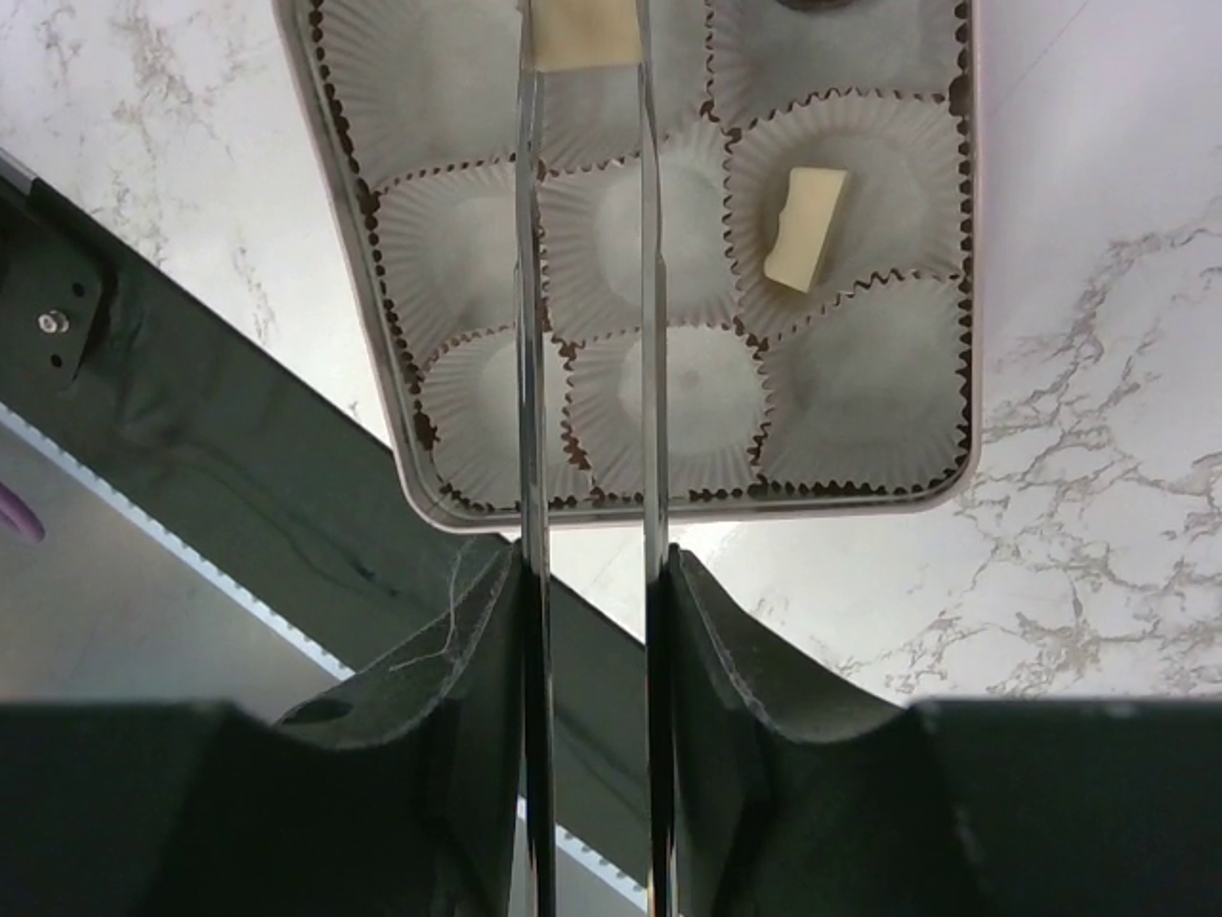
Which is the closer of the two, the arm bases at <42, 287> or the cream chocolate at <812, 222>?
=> Looks like the cream chocolate.
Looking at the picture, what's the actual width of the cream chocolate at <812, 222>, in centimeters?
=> Around 1.5 cm, I'd say.
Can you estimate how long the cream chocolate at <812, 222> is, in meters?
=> Estimated 0.034 m.
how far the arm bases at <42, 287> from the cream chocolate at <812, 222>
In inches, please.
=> About 12.8 in apart.
